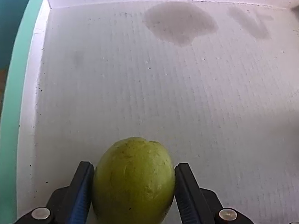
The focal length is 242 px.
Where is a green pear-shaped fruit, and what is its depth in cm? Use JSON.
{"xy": [133, 197], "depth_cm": 9.3}
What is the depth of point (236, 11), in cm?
19.6
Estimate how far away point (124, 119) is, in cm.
14.8
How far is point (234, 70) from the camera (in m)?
0.166
